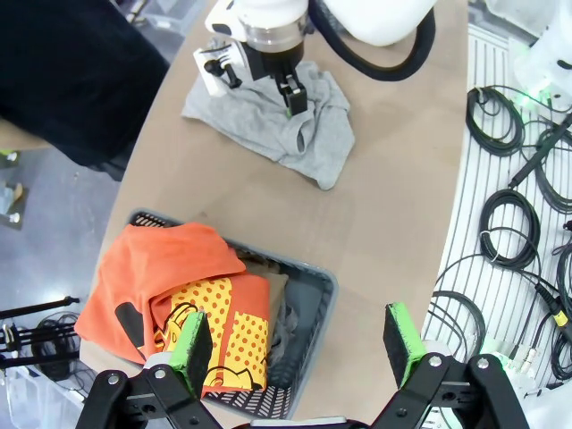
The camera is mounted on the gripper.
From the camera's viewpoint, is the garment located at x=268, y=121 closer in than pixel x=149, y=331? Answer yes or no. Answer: No
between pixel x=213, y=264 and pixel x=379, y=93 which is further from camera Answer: Pixel x=379, y=93
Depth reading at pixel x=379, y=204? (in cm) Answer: 52 cm
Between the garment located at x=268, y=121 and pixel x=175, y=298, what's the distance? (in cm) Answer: 34 cm
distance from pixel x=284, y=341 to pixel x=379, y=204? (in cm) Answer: 26 cm
